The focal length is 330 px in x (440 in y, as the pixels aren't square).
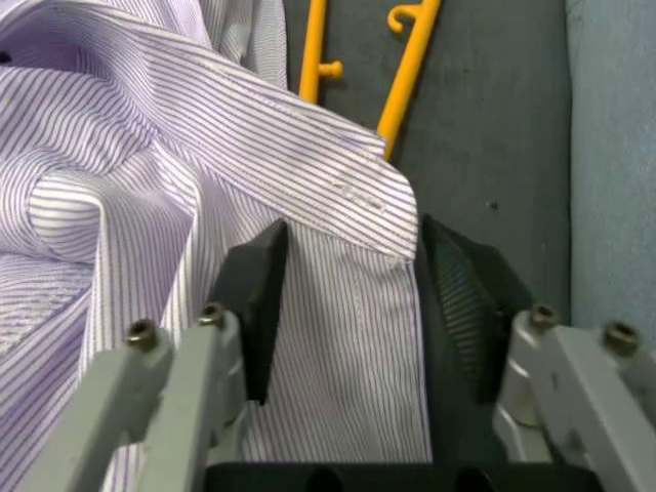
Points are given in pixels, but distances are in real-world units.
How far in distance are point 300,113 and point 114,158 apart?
0.089 meters

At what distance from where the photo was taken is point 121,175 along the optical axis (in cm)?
15.0

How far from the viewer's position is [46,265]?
13.6 cm

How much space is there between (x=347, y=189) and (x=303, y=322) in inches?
1.92

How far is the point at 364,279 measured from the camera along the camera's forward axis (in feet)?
0.501

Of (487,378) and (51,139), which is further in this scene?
(51,139)

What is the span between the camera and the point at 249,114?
14.5cm

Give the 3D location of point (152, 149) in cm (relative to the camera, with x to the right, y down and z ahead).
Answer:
(-8.4, -3.6, 16.0)

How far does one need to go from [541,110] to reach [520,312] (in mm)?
135

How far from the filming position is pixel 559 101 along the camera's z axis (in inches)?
7.44

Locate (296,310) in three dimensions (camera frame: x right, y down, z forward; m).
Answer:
(-0.012, 0.020, 0.144)

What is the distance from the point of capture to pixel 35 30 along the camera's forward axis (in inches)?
5.81

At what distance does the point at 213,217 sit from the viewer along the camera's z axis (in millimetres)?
144

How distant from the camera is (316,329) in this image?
0.145 m

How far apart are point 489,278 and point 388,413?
0.212ft

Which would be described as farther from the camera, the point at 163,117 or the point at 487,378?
the point at 163,117

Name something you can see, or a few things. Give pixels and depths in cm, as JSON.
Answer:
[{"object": "striped shirt", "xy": [204, 153], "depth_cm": 15.6}]
